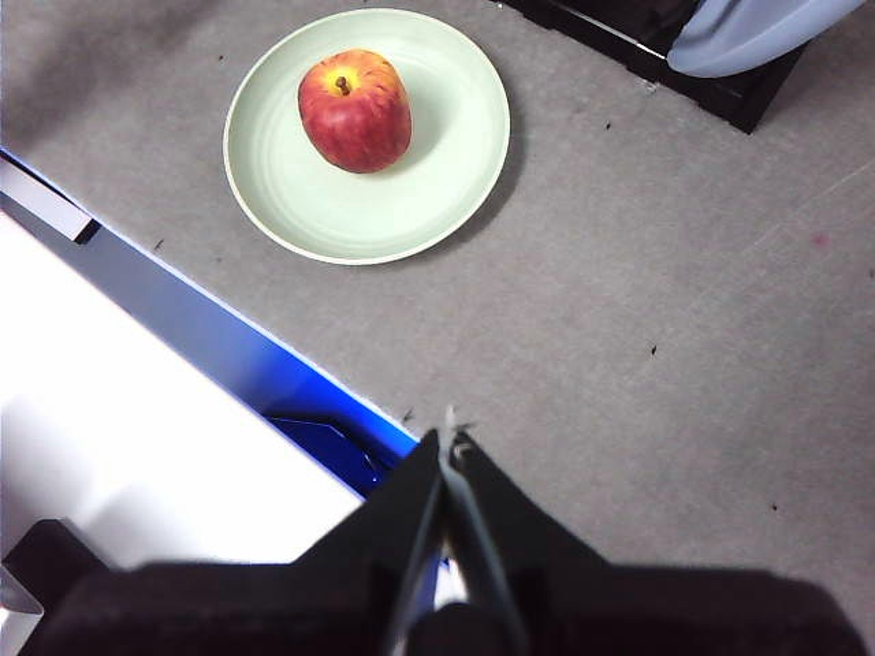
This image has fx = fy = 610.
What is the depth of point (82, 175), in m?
0.457
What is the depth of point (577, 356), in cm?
39.7
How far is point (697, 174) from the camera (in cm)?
42.5
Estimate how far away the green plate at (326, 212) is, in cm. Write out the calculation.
Real size ≈ 19.8 cm
Edge pixels: (238, 201), (495, 72)
Size in pixels = √((495 − 238)² + (201 − 72)²) = 288 px
Depth = focal length × real size ÷ size in pixels = 610 × 19.8 ÷ 288 = 41.9 cm
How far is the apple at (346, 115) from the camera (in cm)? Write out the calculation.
Real size ≈ 6.9 cm
Edge pixels: (304, 129), (407, 95)
Size in pixels = √((407 − 304)² + (129 − 95)²) = 108 px
Depth = focal length × real size ÷ size in pixels = 610 × 6.9 ÷ 108 = 39.0 cm
